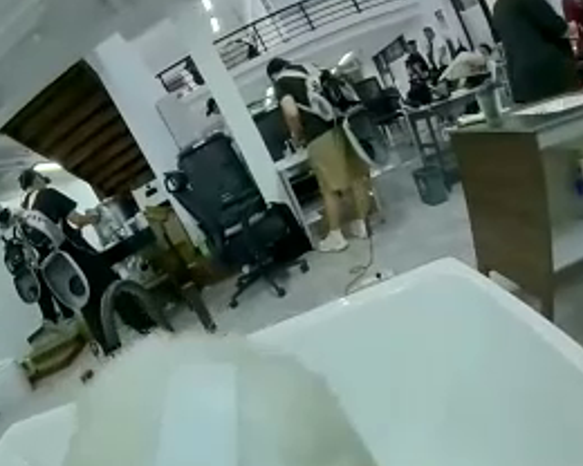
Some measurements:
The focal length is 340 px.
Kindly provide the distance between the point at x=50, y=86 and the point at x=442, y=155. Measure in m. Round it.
4.0
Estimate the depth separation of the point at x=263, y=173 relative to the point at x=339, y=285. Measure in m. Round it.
0.9
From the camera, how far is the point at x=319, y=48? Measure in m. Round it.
7.8
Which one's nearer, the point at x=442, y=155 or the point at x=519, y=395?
point at x=519, y=395
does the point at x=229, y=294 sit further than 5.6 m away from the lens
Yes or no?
no
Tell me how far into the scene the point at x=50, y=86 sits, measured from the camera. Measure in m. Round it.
3.2
